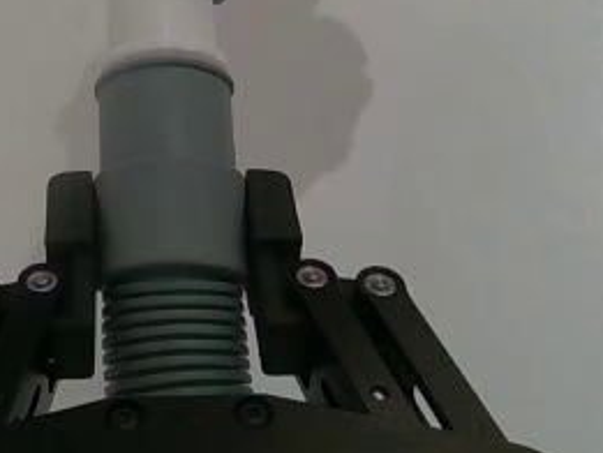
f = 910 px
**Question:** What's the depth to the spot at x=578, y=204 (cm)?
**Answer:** around 30.6 centimetres

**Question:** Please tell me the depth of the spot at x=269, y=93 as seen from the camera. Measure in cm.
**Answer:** around 32.9 centimetres

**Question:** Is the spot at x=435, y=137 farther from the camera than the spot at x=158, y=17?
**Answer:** yes

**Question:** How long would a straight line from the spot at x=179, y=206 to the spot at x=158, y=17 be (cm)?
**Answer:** around 3.5 centimetres

